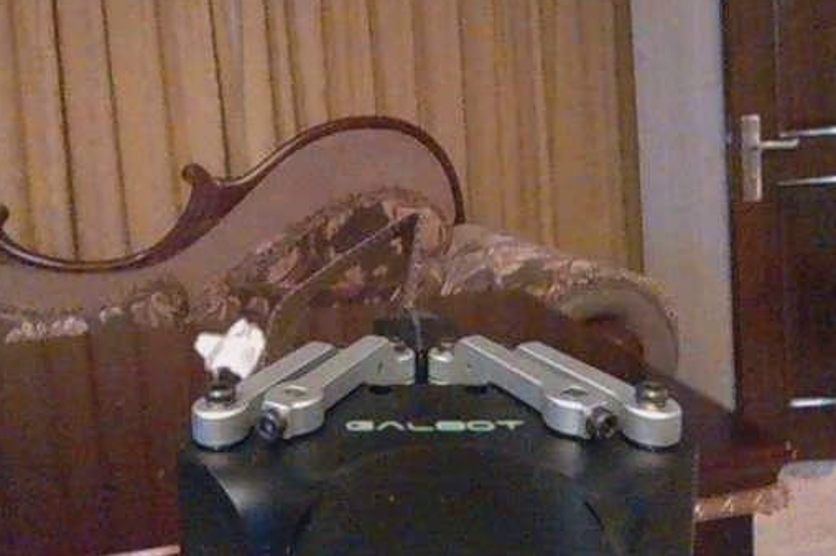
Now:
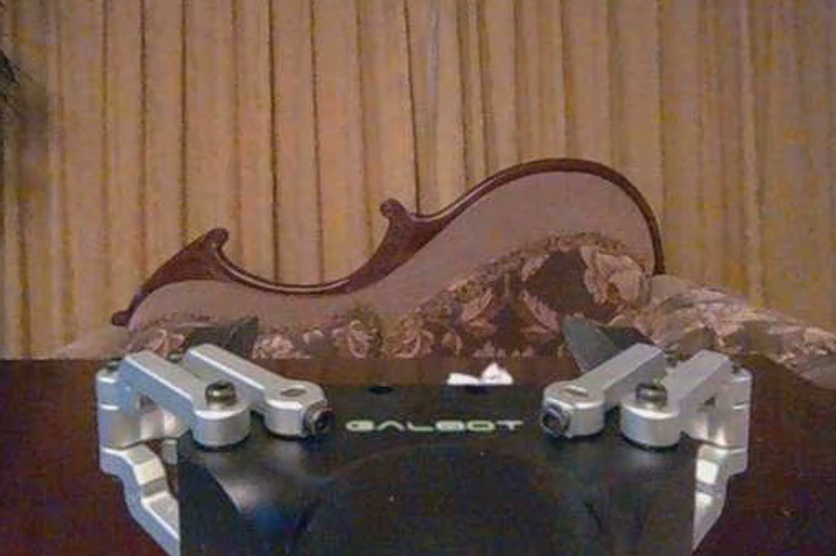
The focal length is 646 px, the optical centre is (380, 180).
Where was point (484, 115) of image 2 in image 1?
[292, 76]
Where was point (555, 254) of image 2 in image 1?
[358, 210]
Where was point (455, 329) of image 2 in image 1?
[261, 292]
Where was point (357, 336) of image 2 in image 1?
[160, 309]
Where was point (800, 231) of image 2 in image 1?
[583, 177]
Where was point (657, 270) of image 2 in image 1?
[458, 220]
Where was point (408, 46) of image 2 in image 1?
[210, 4]
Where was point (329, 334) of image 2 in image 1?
[129, 310]
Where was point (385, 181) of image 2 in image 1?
[191, 145]
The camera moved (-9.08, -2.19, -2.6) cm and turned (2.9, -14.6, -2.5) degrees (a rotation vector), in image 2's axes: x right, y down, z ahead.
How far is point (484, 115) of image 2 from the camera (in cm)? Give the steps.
Match in image 1: (292, 76)
Lens distortion: small
With the camera's turn undone = (292, 76) rotated by (-2.9, 14.6, 2.5) degrees = (461, 109)
Shift in x = 461 − 484 = -23 px
Pixels from centre = 461 − 380 = 81 px
Depth = (focal length × move right − pixels from centre × move ahead) ÷ shift = (646 × (-9.08) − 81 × (-2.6)) ÷ (-23) = (-5865.68 − (-210.6)) ÷ (-23) = -5655.08 ÷ (-23) = 245.9 cm
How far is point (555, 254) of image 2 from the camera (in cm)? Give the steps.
Match in image 1: (358, 210)
Lens distortion: small
With the camera's turn undone = (358, 210) rotated by (-2.9, 14.6, 2.5) degrees = (523, 247)
Shift in x = 523 − 555 = -32 px
Pixels from centre = 523 − 380 = 143 px
Depth = (focal length × move right − pixels from centre × move ahead) ÷ shift = (646 × (-9.08) − 143 × (-2.6)) ÷ (-32) = (-5865.68 − (-371.8)) ÷ (-32) = -5493.88 ÷ (-32) = 171.7 cm
